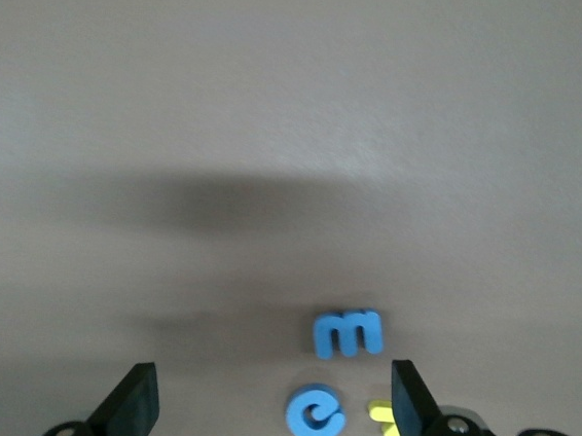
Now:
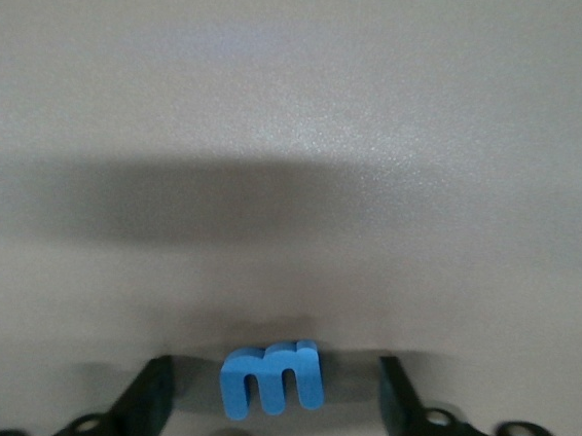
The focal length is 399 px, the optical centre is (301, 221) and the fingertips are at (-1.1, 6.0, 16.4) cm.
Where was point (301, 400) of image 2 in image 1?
[367, 347]
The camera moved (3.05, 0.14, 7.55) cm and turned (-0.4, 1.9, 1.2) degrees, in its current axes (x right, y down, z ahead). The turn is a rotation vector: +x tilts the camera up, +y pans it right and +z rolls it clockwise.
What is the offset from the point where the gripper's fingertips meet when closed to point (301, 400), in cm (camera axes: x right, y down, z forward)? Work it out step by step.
In image 1: (367, 347)
Lens distortion: small
Without the rotation = (367, 347) rotated by (0.4, -1.9, -1.2) degrees = (356, 342)
Disparity in y = 342 - 400 = -58 px
Pixels from centre = 342 - 221 = 121 px
Depth = (focal length * move down - pixels from centre * move ahead) / disparity = (399 * 0.14 - 121 * 7.55) / (-58) = (55.86 - 913.55) / (-58) = -857.69 / (-58) = 14.8 cm
Right of the camera = (x - centre x) * depth / focal length = (301 - 301) * 14.8 / 399 = 0.0 cm
Down from the camera = (y - centre y) * depth / focal length = (400 - 221) * 14.8 / 399 = 6.6 cm
From the fingertips = (right, down, depth) - fingertips = (0.0, 6.6, 14.8) - (-1.1, 6.0, 16.4) = (1.1, 0.6, -1.6) cm
Would closing now pinch that exact spot? yes
